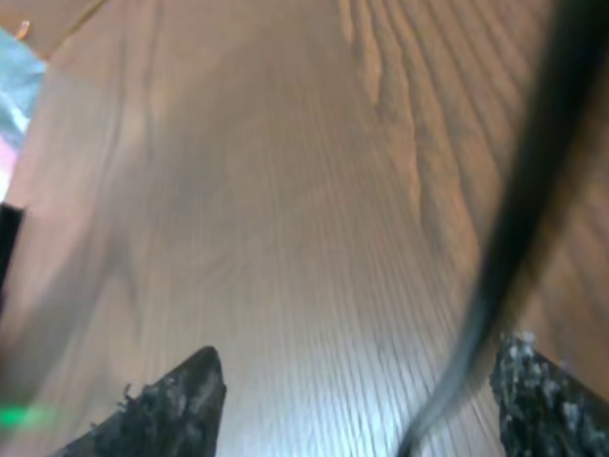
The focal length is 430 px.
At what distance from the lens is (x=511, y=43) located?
0.621 feet

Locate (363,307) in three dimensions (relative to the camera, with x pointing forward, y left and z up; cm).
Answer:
(17.9, -2.5, -3.3)

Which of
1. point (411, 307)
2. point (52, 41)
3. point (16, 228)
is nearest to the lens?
point (411, 307)

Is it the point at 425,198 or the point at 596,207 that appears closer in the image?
the point at 596,207

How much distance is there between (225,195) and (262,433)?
0.142m

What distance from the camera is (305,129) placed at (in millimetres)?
252

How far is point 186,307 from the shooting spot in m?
0.249

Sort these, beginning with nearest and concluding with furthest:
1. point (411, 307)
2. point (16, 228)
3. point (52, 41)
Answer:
1. point (411, 307)
2. point (16, 228)
3. point (52, 41)

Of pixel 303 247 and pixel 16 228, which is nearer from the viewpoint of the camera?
pixel 303 247

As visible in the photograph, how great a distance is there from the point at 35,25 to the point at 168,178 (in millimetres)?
541

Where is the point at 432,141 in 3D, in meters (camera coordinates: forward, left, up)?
(0.193, -0.059, 0.040)

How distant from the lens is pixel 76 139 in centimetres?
47.5

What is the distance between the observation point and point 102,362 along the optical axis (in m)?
0.277

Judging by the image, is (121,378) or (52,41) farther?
(52,41)

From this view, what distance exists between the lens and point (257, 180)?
25.8 centimetres

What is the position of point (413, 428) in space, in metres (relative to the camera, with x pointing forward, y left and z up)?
(0.147, -0.038, -0.070)

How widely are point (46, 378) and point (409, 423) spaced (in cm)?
26.6

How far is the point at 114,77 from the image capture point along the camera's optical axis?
485mm

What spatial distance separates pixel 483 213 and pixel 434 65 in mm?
91

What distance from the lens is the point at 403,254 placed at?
0.178 meters

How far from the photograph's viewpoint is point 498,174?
6.57 inches

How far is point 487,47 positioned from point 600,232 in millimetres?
108

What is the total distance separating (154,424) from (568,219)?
143 millimetres
